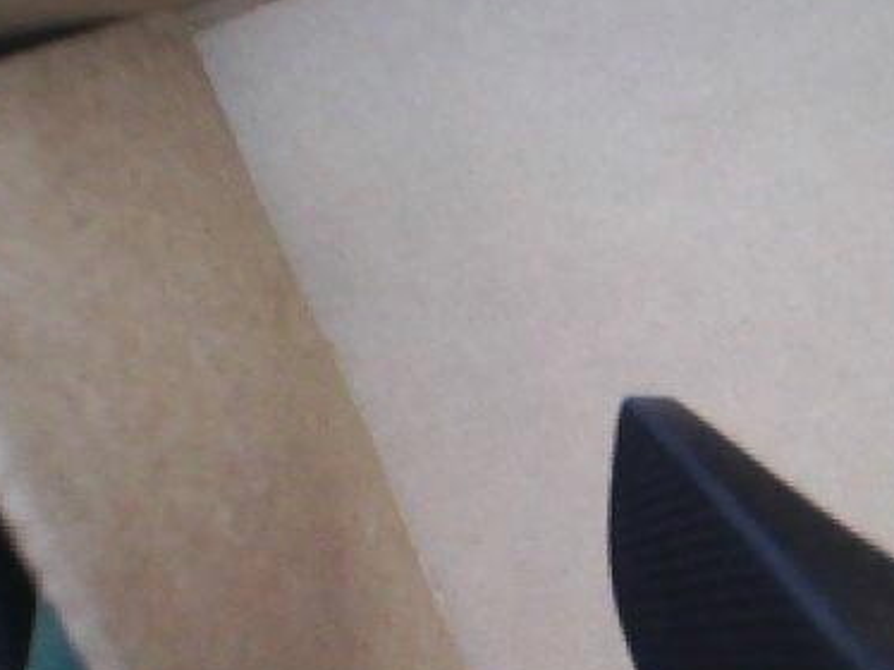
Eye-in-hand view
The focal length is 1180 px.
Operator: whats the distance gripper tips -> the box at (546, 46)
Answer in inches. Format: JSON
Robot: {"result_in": 3.8}
